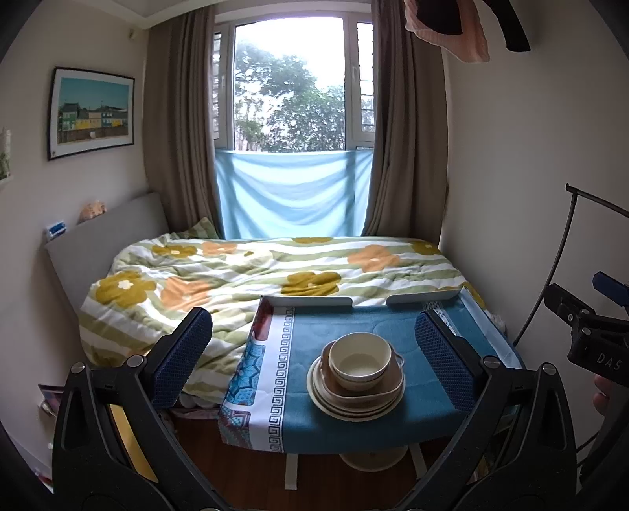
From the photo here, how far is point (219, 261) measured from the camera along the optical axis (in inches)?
48.24

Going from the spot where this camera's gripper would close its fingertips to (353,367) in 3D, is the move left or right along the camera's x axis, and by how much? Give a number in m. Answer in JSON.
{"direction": "right", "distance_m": 0.073}

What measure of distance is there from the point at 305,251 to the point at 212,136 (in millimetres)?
1013

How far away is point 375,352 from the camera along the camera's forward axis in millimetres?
415

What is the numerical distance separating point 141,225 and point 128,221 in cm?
11.8

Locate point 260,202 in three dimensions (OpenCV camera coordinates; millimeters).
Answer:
(-391, -300, 1718)

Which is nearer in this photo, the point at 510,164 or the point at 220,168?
the point at 510,164

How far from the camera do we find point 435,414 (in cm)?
34.7

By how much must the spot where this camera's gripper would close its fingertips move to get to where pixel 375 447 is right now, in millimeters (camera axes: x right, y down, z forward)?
(109, 325, 175)

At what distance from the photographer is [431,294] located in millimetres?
680

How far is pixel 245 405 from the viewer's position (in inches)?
15.13

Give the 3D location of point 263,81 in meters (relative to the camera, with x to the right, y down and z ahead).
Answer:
(-0.360, -1.146, 1.419)

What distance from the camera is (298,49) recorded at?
132.6 centimetres

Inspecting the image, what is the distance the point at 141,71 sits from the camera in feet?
3.385

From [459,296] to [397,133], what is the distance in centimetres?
110.1

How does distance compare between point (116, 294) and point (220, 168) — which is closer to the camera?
point (116, 294)

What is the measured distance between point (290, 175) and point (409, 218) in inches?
34.69

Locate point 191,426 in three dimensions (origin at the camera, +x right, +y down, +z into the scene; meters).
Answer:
(-0.600, 0.897, 0.817)

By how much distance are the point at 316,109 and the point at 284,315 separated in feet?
4.679

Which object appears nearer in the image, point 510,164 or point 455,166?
point 510,164

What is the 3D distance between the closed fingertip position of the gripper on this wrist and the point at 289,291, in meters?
0.937

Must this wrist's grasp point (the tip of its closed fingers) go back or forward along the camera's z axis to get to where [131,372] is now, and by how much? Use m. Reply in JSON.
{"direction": "back", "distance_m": 0.072}

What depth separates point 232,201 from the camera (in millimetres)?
1712

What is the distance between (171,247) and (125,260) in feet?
1.078

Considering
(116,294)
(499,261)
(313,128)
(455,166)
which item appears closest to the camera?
(116,294)

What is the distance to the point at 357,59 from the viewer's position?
1345 millimetres

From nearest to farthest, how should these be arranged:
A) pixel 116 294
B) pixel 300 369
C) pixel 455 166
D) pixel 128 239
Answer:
1. pixel 300 369
2. pixel 116 294
3. pixel 128 239
4. pixel 455 166
